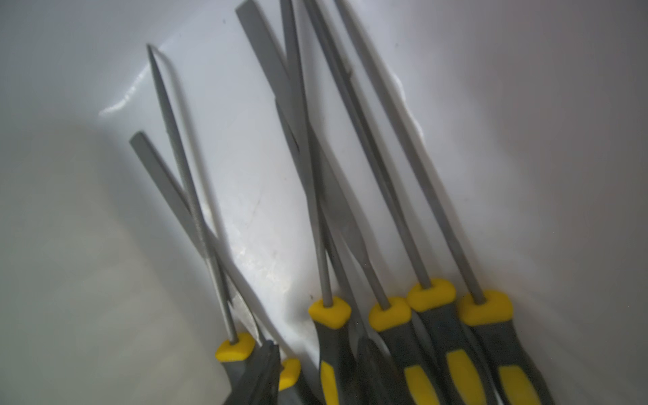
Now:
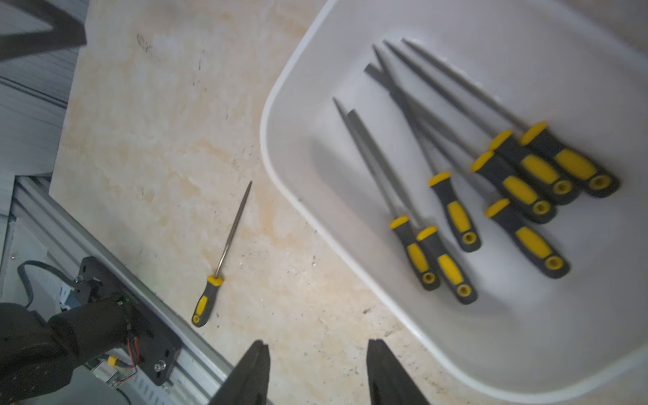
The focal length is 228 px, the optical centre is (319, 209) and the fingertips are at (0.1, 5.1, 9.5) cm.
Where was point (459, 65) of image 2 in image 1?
[418, 112]
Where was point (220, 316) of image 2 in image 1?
out of view
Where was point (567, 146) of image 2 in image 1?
[525, 357]
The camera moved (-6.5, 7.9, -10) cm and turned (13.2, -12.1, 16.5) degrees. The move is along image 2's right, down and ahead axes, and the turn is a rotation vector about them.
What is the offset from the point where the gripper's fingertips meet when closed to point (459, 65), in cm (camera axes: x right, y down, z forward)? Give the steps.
Same point in image 1: (418, 112)
Lens distortion: small, but non-square pixels can throw off triangulation
Estimated depth: about 17.6 cm
Right of the camera: about 10.8 cm
Down from the camera: about -10.5 cm
From the fingertips = (right, down, depth) - fingertips = (10.8, -10.5, 17.6) - (0.1, 5.1, 9.5) = (10.7, -15.6, 8.1) cm
Between the fingers? no
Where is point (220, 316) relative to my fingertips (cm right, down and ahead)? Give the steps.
Same point in image 1: out of view, so can't triangulate
Estimated depth: about 27.5 cm
Right of the camera: about -12.0 cm
Down from the camera: about 12.0 cm
From the fingertips = (right, down, depth) - fingertips = (-12.0, 12.0, 27.5) - (0.1, 5.1, 9.5) = (-12.1, 6.9, 18.0) cm
Between the fingers? no
